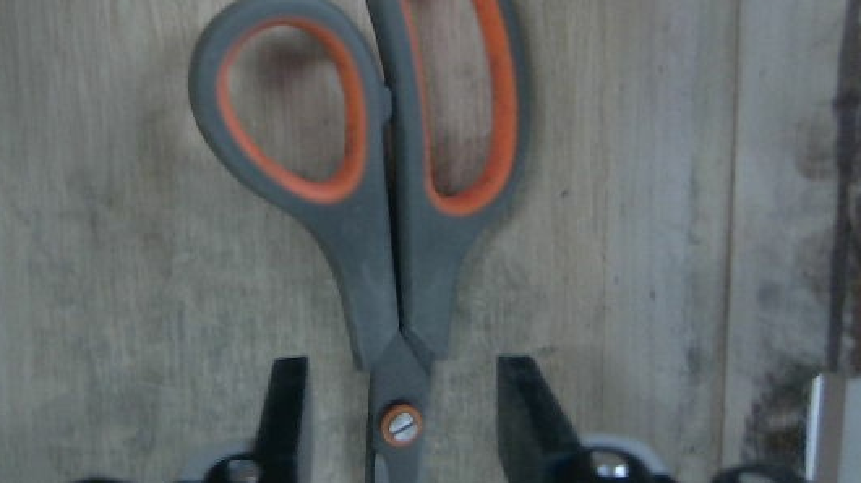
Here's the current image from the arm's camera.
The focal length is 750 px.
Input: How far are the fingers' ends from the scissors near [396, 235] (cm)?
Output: 4.0cm
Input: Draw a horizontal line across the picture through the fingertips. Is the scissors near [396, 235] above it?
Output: yes
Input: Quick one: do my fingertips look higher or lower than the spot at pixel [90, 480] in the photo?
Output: higher
